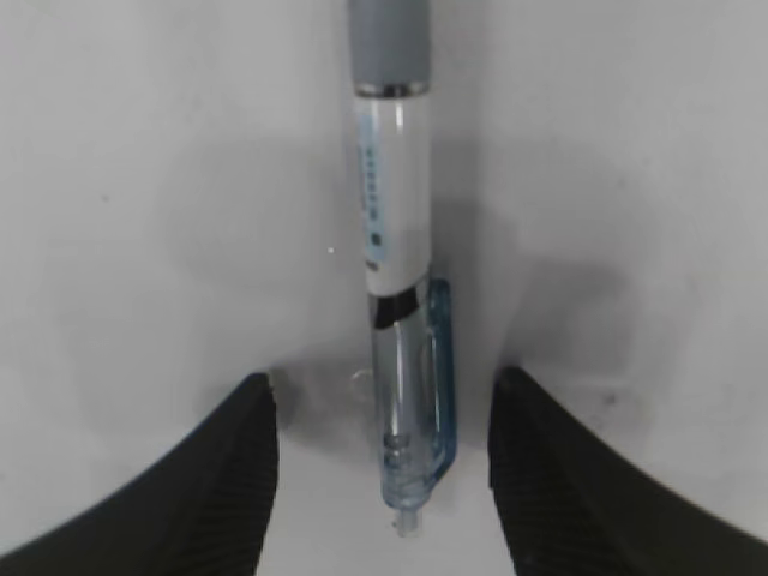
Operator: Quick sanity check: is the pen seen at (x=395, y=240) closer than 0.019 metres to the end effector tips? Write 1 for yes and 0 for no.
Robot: 0
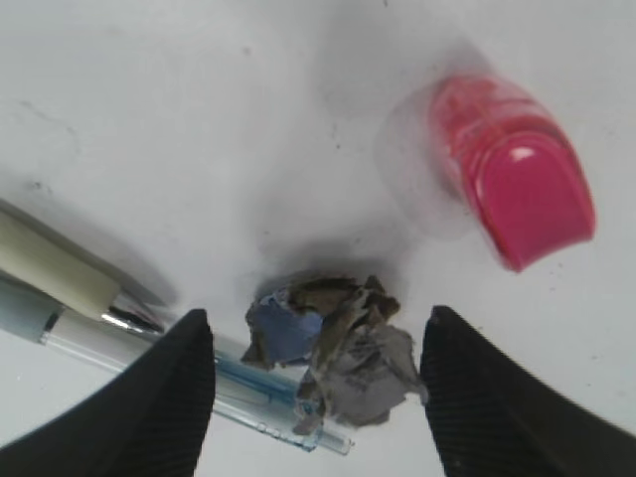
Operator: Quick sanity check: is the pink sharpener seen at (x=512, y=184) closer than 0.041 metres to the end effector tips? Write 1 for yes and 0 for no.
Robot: 0
